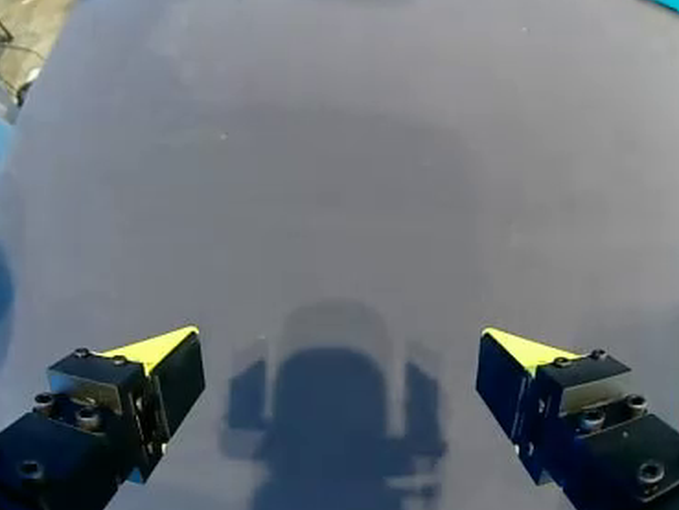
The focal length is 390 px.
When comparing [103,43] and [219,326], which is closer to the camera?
[219,326]

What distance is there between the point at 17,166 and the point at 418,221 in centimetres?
35.5

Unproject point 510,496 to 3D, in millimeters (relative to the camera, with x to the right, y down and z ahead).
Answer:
(114, 171, 210)

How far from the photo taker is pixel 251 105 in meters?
0.270

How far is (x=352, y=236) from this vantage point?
0.249 m

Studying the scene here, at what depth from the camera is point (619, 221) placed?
0.249 metres

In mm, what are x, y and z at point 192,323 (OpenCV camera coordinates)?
(-95, 46, 237)

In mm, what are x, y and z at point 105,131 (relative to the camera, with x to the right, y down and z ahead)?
(-195, -95, 267)

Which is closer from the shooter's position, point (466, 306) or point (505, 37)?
point (466, 306)

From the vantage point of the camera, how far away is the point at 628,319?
0.233 m

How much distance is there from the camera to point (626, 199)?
9.96 inches

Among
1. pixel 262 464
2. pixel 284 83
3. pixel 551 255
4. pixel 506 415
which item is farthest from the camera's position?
pixel 284 83

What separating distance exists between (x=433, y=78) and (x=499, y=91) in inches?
2.23

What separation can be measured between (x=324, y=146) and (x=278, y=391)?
0.167 m

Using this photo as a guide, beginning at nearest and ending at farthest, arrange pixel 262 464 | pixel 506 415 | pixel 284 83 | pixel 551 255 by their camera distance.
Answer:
pixel 506 415, pixel 262 464, pixel 551 255, pixel 284 83

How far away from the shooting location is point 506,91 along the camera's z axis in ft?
0.897

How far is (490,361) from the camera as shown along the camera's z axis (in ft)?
0.337

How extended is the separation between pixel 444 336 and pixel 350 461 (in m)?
0.099

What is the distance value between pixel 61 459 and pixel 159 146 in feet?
0.859

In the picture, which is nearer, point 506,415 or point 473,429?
point 506,415

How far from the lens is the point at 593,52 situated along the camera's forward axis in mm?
286

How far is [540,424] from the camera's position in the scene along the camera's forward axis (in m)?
0.073

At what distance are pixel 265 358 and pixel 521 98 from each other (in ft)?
0.898
